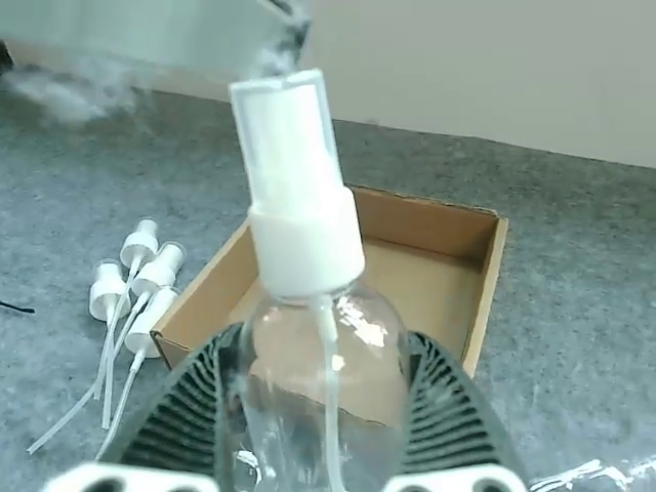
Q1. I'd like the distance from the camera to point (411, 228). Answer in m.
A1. 0.312

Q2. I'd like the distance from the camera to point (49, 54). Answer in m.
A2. 0.587

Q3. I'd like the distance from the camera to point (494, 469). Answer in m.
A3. 0.072

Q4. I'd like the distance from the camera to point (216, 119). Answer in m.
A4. 0.486

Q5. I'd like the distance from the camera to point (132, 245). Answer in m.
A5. 0.307

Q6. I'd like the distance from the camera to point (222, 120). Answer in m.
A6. 0.484

